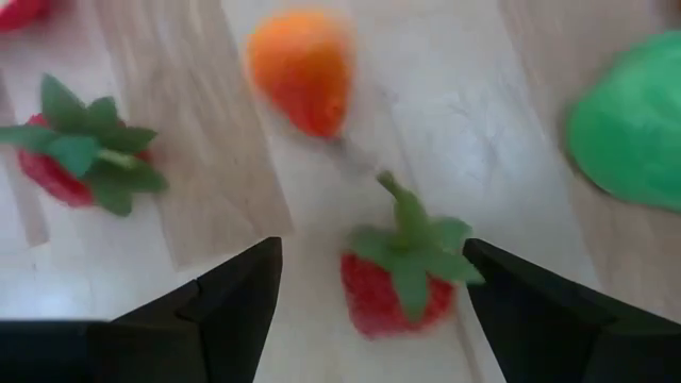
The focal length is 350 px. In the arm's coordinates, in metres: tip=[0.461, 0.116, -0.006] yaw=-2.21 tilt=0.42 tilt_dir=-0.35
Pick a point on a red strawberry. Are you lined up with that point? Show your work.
Red strawberry: pixel (377, 314)
Going straight down, the gripper lands at: (374, 251)
Offset right in the image: about 0.001 m
Offset up in the image: about -0.015 m
Image right, in the arm's axes = (cos(yaw), sin(yaw)) = (cos(-2.21), sin(-2.21)) = (-0.597, -0.803)
Image up, in the arm's axes = (-sin(yaw), cos(yaw)) = (0.803, -0.597)
Move = offset right * image right + offset up * image up = 0.001 * (-0.597, -0.803) + (-0.015) * (0.803, -0.597) = (-0.013, 0.008) m
Target = tip + move = (0.461, 0.116) + (-0.013, 0.008) = (0.448, 0.124) m
Length of the move = sqrt((-0.013)^2 + 0.008^2) = 0.015 m
Lined up (within 0.02 m)? 0.015 < 0.02, so yes
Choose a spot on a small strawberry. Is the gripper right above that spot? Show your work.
Small strawberry: pixel (81, 152)
Going straight down, the gripper lands at: (374, 251)
Offset right in the image: about -0.080 m
Offset up in the image: about 0.029 m
Image right, in the arm's axes = (cos(yaw), sin(yaw)) = (cos(-2.21), sin(-2.21)) = (-0.597, -0.803)
Image up, in the arm's axes = (-sin(yaw), cos(yaw)) = (0.803, -0.597)
Move = offset right * image right + offset up * image up = -0.080 * (-0.597, -0.803) + 0.029 * (0.803, -0.597) = (0.071, 0.047) m
Target = tip + move = (0.461, 0.116) + (0.071, 0.047) = (0.532, 0.163) m
Length of the move = sqrt(0.071^2 + 0.047^2) = 0.085 m
Lined up (within 0.02 m)? 0.085 >= 0.02, so no
